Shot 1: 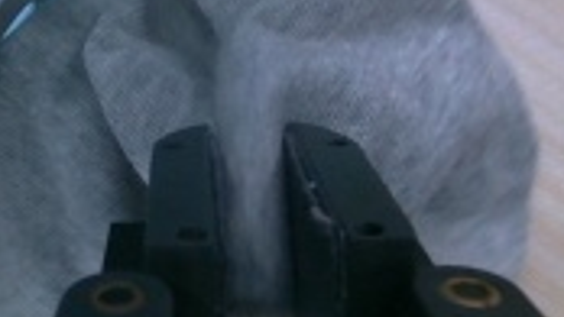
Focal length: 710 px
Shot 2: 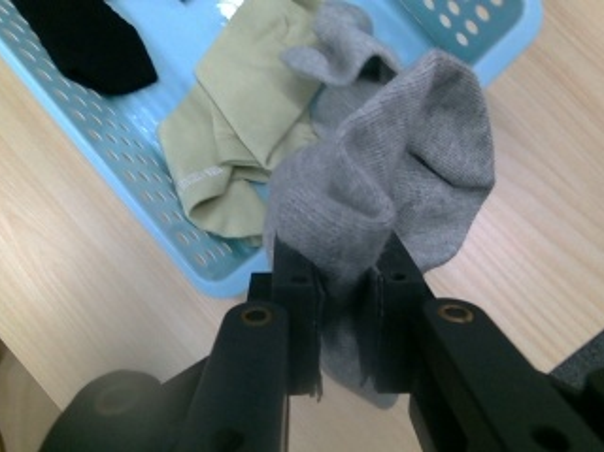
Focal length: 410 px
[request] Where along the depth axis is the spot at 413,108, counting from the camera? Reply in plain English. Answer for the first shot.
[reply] 13.3 centimetres or so.
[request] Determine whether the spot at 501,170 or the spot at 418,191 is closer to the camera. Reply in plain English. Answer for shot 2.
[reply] The spot at 418,191 is in front.
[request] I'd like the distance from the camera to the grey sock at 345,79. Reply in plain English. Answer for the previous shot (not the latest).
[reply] Roughly 12.9 centimetres from the viewpoint.
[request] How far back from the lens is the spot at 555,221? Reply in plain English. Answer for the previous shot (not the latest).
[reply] Maybe 16.4 centimetres.
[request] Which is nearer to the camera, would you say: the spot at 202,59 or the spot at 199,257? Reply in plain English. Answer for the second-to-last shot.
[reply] The spot at 199,257 is in front.
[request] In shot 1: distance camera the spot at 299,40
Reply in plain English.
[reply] Estimated at 13.0 centimetres.
